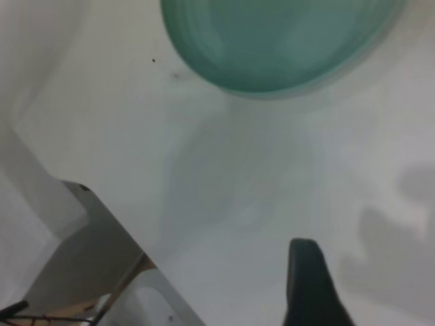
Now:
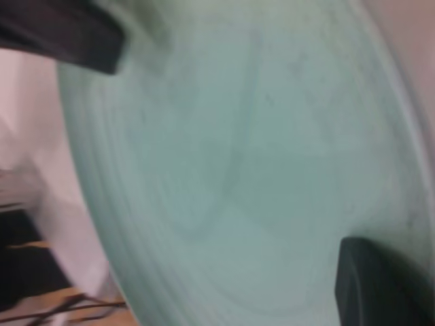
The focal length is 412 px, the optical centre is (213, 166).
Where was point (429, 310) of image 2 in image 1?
on the gripper
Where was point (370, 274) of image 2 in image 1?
on the gripper
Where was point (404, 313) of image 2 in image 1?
on the gripper
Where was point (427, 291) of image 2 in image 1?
on the gripper
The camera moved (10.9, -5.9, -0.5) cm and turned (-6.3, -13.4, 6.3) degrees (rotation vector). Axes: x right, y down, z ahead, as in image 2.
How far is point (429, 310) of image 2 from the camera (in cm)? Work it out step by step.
In image 1: it moves with the camera, so can't triangulate
Depth by eye ~ 11.0 cm
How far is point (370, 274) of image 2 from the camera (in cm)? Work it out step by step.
In image 1: it moves with the camera, so can't triangulate
Depth by eye ~ 10.0 cm
